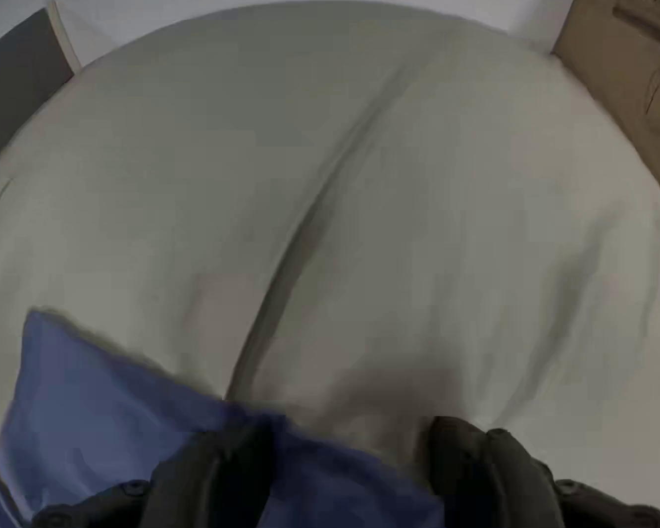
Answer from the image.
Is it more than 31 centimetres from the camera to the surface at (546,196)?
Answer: No.
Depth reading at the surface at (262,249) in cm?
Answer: The z-distance from the camera to the surface at (262,249) is 13.8 centimetres.
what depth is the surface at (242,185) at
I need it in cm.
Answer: The photo places the surface at (242,185) at a depth of 16.5 centimetres.
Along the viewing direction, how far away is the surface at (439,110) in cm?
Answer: In this image, the depth of the surface at (439,110) is roughly 20.6 centimetres.
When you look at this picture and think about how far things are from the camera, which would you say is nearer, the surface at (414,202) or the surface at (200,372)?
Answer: Checking the surface at (414,202) against the surface at (200,372), the one with less depth is the surface at (200,372).
